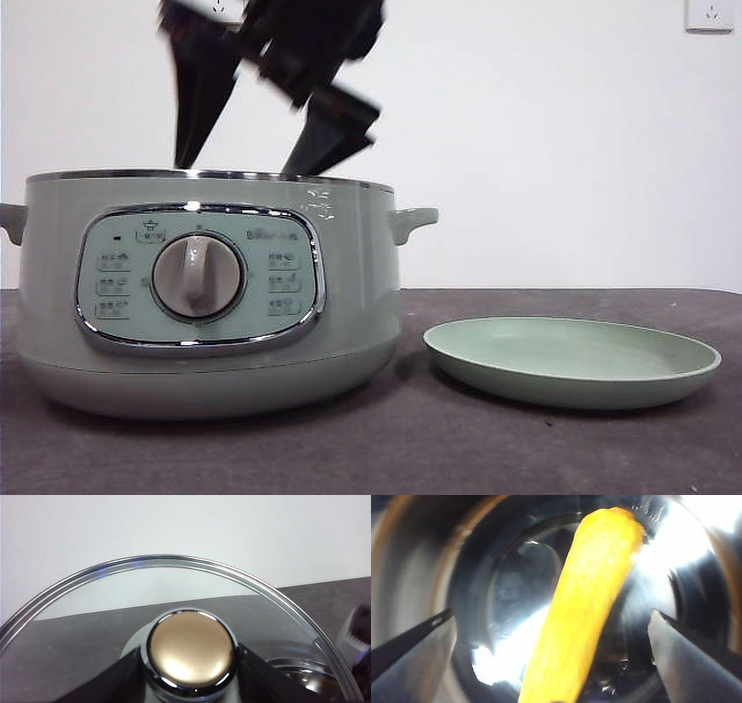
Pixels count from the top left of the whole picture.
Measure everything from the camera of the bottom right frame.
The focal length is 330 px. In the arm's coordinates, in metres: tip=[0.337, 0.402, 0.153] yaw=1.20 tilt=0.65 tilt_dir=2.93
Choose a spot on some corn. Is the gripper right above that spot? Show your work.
Corn: pixel (583, 609)
Where the gripper would land: (561, 623)
Offset right in the image ≈ 0.011 m
Offset up in the image ≈ 0.007 m
Image right, in the arm's axes = (cos(yaw), sin(yaw)) = (cos(1.20), sin(1.20)) = (0.362, 0.932)
Image up, in the arm's axes = (-sin(yaw), cos(yaw)) = (-0.932, 0.362)
Move = offset right × image right + offset up × image up = 0.011 × (0.362, 0.932) + 0.007 × (-0.932, 0.362) = (-0.003, 0.013) m
Goal = tip + move = (0.337, 0.402) + (-0.003, 0.013) = (0.334, 0.415) m
Distance to move = √((-0.003)² + 0.013²) = 0.013 m
Lined up (within 0.02 m)? 0.013 < 0.02, so yes
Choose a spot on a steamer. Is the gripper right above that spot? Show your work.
Steamer: pixel (400, 562)
Where the gripper would land: (561, 623)
Offset right in the image ≈ -0.087 m
Offset up in the image ≈ 0.031 m
Image right, in the arm's axes = (cos(yaw), sin(yaw)) = (cos(1.20), sin(1.20)) = (0.362, 0.932)
Image up, in the arm's axes = (-sin(yaw), cos(yaw)) = (-0.932, 0.362)
Move = offset right × image right + offset up × image up = -0.087 × (0.362, 0.932) + 0.031 × (-0.932, 0.362) = (-0.060, -0.070) m
Goal = tip + move = (0.337, 0.402) + (-0.060, -0.070) = (0.277, 0.332) m
Distance to move = √((-0.060)² + (-0.070)²) = 0.092 m
Lined up (within 0.02 m)? 0.092 ≥ 0.02, so no
